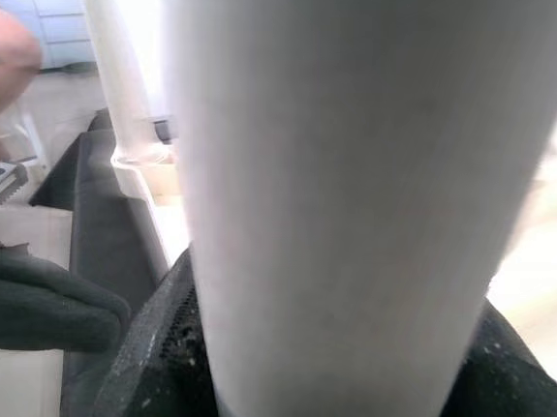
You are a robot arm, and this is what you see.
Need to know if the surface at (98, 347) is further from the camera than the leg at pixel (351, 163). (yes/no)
yes
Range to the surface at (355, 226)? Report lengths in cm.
about 4.9 cm
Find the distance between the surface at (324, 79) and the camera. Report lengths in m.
about 0.042 m
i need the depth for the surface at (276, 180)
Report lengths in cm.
about 4.7 cm
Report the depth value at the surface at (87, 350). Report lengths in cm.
about 13.9 cm
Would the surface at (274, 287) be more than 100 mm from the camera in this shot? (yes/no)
no
